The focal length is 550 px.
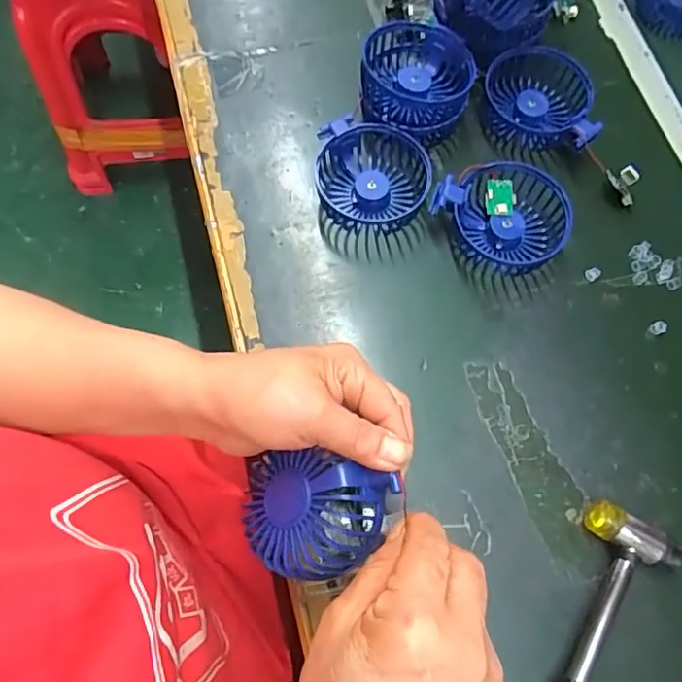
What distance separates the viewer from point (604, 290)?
426mm

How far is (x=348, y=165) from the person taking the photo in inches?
18.23

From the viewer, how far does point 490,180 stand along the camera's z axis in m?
0.436

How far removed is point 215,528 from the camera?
1.500 ft

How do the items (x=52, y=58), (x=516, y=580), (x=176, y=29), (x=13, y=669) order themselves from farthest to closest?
1. (x=52, y=58)
2. (x=176, y=29)
3. (x=516, y=580)
4. (x=13, y=669)

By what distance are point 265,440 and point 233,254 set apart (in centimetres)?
20.3

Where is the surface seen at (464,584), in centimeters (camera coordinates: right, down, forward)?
(5.6, 10.9, 23.5)

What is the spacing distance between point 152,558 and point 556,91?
0.479m

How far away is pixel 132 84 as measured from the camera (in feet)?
4.784

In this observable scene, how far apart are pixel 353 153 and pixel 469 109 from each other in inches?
4.75

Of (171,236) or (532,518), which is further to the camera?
(171,236)

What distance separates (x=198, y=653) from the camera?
1.110ft

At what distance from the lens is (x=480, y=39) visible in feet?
1.543

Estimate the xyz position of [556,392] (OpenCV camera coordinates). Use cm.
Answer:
(16.2, 3.9, 40.2)

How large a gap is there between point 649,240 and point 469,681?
1.223 ft

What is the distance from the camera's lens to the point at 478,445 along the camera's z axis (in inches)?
15.20

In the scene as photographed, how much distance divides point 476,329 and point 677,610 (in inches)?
9.20

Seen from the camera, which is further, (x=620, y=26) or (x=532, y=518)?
(x=620, y=26)

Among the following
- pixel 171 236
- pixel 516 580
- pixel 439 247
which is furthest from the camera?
pixel 171 236

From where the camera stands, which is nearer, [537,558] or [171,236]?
[537,558]

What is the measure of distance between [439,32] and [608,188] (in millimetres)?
188

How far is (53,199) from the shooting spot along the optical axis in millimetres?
1241

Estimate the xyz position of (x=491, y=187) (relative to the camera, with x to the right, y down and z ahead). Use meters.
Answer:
(0.118, -0.119, 0.435)
